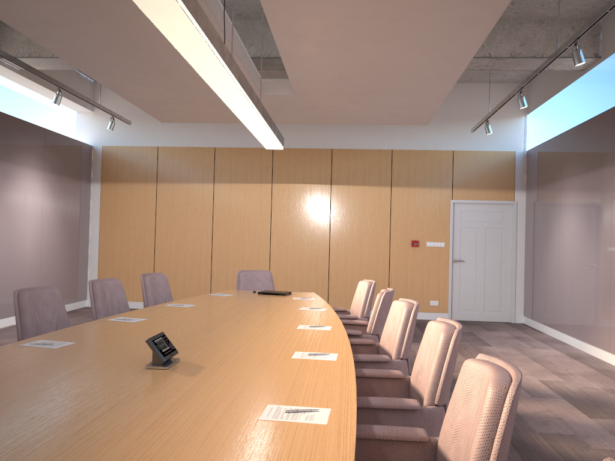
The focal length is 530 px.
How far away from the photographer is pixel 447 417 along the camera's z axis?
2.00 meters

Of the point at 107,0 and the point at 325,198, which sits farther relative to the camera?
the point at 325,198

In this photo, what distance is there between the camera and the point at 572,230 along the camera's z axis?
741 cm

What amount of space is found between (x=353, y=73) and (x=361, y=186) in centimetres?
426

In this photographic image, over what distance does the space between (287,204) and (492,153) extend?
12.4ft

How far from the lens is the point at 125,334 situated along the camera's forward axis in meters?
3.28

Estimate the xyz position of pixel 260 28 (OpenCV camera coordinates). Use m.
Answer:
(-0.62, -2.67, 7.05)

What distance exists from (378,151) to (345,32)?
5.30 m

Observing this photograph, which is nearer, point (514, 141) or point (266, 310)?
point (266, 310)

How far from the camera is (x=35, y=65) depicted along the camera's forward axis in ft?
25.0

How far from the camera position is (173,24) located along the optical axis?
8.55ft

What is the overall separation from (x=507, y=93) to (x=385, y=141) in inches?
90.4

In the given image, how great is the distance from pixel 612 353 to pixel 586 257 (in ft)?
4.34

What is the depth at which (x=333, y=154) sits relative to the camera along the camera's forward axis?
970 cm

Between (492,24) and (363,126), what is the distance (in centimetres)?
552

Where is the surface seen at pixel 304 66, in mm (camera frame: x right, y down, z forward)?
(-27, -1640, 5336)

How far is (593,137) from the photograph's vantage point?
6843 mm

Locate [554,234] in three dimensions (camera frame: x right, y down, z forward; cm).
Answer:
(374, 6, 806)

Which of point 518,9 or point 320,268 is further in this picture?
point 320,268

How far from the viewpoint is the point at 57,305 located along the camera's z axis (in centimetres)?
405

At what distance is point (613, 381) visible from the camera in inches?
214

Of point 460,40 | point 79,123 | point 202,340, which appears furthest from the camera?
point 79,123

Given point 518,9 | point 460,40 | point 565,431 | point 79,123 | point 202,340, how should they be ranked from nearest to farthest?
1. point 202,340
2. point 565,431
3. point 460,40
4. point 518,9
5. point 79,123
